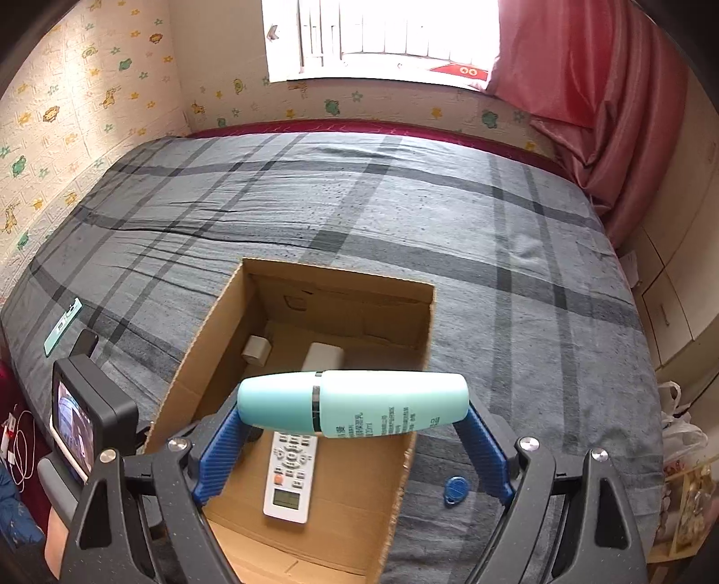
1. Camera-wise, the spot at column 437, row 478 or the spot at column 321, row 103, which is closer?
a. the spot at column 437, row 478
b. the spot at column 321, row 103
a
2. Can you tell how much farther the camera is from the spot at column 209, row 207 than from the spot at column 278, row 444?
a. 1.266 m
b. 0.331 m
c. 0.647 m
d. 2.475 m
b
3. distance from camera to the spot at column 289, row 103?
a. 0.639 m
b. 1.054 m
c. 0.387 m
b
